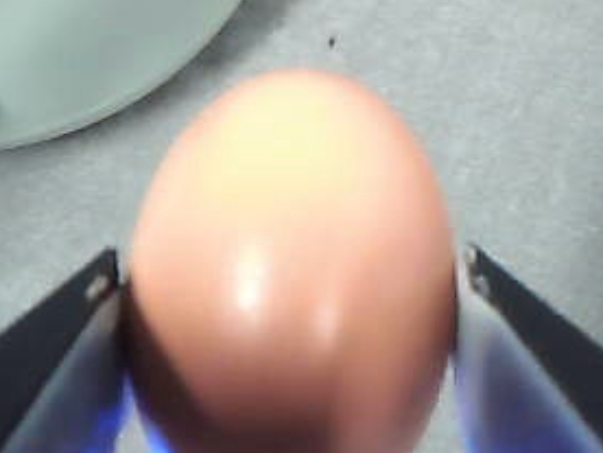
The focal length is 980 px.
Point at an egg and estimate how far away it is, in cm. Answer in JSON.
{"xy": [289, 322], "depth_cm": 10.5}
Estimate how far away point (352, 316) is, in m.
0.107
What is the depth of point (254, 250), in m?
0.108
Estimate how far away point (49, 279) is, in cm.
37.5
